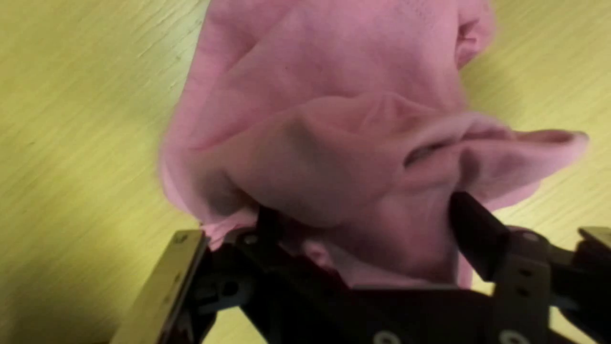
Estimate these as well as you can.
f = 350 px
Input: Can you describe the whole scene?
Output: A crumpled, partly folded pink cloth lies on a pale yellowish surface with a wood-like grain. The dark fingers of a gripper reach in from the bottom of the view, up against the near part of the cloth.
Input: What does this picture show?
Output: It shows a black gripper at a rumpled piece of pink fabric on a light, wood-look surface.
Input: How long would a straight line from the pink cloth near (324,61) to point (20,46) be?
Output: 0.153 m
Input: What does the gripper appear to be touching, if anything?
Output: A pink cloth
